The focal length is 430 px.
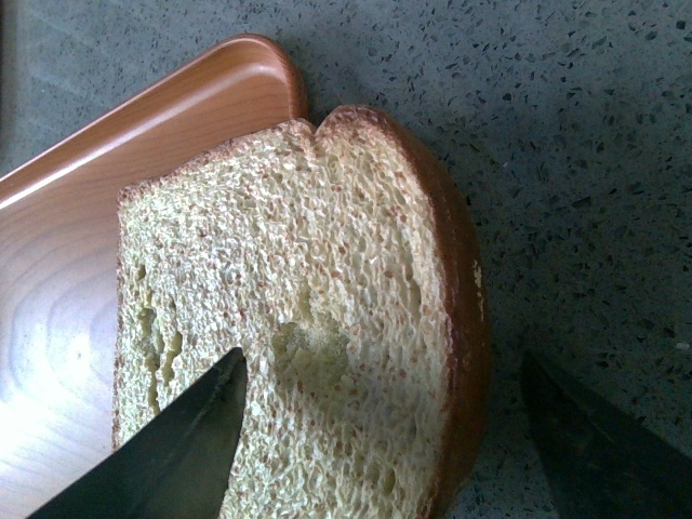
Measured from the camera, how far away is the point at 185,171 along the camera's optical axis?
14.1 centimetres

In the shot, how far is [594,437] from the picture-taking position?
73 mm

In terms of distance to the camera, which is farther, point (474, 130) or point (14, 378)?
point (14, 378)

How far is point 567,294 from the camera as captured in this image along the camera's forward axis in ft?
0.347

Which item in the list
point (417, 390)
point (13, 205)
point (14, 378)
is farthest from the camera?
point (13, 205)

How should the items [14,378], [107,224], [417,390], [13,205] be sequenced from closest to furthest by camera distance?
[417,390]
[107,224]
[14,378]
[13,205]

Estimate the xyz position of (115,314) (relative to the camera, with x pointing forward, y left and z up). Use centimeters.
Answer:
(19.8, 10.7, -2.3)

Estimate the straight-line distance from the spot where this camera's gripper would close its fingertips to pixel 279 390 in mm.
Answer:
26

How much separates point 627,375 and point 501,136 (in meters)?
0.067

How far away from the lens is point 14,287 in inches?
9.90

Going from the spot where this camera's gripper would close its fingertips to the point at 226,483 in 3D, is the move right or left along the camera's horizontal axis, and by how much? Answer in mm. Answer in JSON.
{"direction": "left", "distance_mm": 33}

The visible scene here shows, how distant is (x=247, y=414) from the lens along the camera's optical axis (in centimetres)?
11.2

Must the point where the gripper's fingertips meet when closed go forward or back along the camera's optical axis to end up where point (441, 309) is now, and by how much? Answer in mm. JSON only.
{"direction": "back", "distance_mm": 20}

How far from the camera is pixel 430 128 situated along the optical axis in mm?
128

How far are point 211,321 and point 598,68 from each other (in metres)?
0.123

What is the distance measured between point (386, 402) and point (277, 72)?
12.5 cm

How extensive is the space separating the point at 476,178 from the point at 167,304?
4.12 inches

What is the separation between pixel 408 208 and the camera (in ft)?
0.286

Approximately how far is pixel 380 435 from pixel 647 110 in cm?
9.7

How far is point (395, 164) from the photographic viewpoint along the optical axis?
9.0 centimetres

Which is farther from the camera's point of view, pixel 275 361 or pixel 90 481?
pixel 275 361

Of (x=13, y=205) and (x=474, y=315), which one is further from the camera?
(x=13, y=205)

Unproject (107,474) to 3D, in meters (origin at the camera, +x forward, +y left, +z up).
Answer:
(0.062, 0.035, -0.030)

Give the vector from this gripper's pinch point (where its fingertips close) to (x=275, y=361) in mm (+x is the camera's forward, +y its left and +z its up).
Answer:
(7, 26, -2)

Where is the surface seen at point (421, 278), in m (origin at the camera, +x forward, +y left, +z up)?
(0.084, -0.015, -0.003)

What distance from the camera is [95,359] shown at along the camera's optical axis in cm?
20.3

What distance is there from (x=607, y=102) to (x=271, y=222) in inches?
3.50
